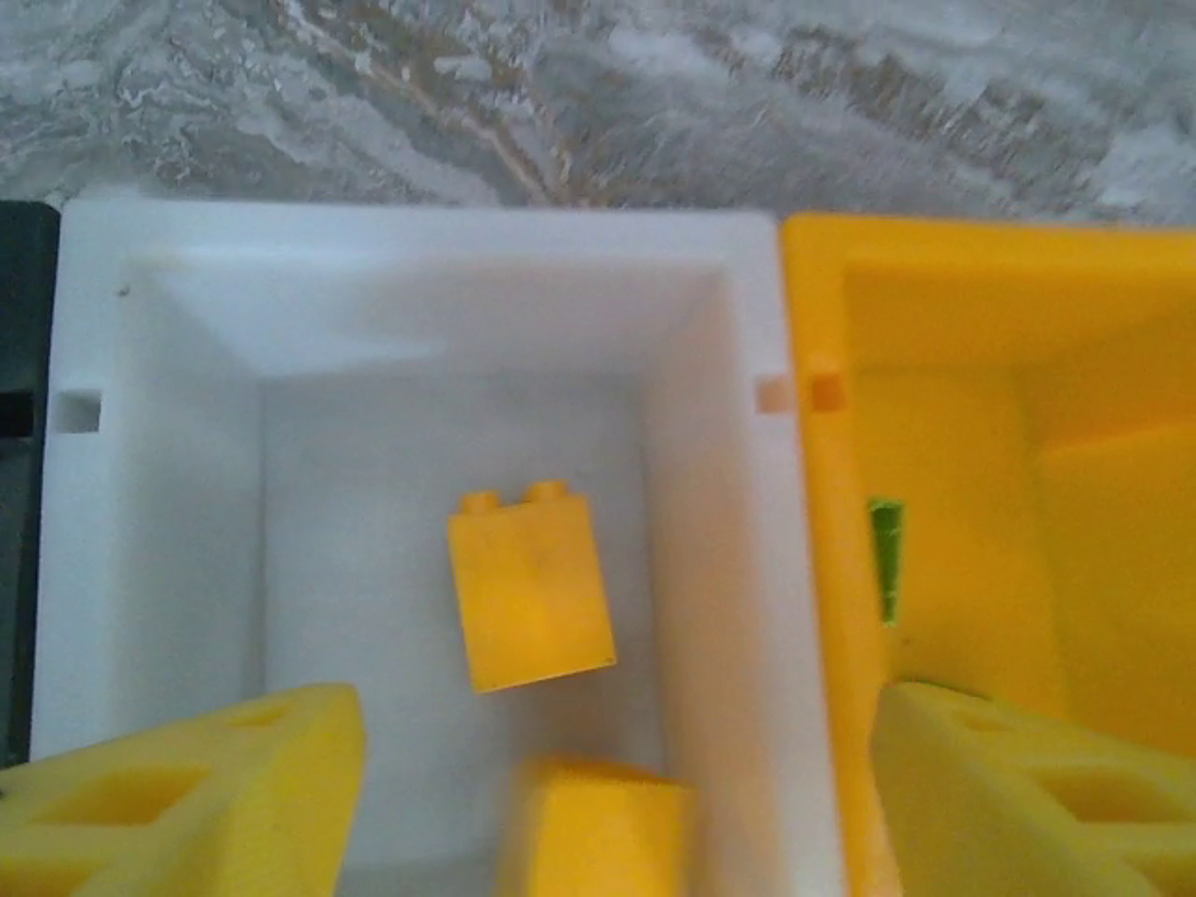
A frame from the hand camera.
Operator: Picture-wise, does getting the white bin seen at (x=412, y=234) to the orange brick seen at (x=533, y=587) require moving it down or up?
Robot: Down
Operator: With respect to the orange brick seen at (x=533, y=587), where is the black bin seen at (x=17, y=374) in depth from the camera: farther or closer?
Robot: Closer
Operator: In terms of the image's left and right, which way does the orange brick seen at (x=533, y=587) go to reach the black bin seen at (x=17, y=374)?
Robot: Left
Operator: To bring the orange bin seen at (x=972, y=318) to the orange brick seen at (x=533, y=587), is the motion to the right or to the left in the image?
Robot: Left
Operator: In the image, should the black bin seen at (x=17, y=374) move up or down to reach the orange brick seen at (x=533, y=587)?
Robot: Down
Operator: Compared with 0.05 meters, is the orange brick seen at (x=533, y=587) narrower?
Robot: Yep
